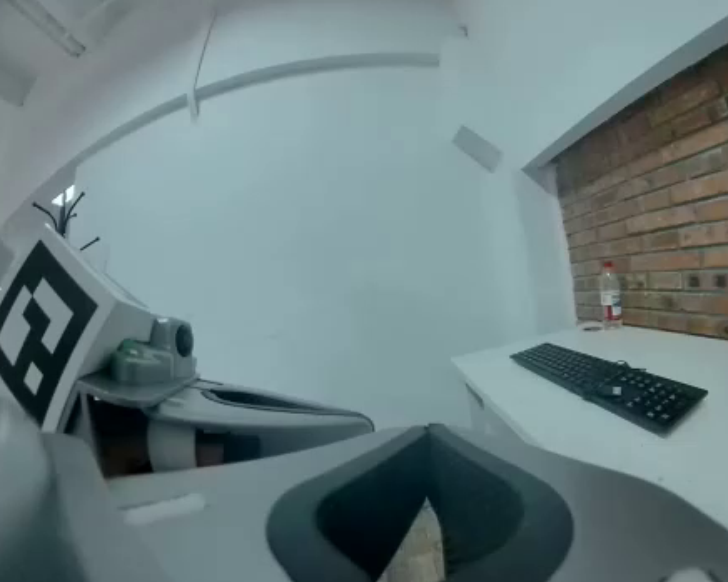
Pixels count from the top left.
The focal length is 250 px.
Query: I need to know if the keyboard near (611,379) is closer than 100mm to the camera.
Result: No.
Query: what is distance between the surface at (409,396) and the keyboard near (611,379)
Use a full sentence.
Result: The surface at (409,396) and the keyboard near (611,379) are 807mm apart.
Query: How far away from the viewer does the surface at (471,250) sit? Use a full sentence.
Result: The surface at (471,250) sits 984mm from the camera.
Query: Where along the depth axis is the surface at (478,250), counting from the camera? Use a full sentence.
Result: From where the picture was taken, the surface at (478,250) is about 980mm away.
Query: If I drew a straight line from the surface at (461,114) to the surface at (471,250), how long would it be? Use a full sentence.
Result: A string stretched from the surface at (461,114) to the surface at (471,250) would measure 682mm.
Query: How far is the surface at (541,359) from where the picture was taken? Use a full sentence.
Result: The surface at (541,359) has a depth from the camera of 481mm.
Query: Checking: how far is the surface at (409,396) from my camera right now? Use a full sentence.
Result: The camera sees the surface at (409,396) at a depth of 1000mm.
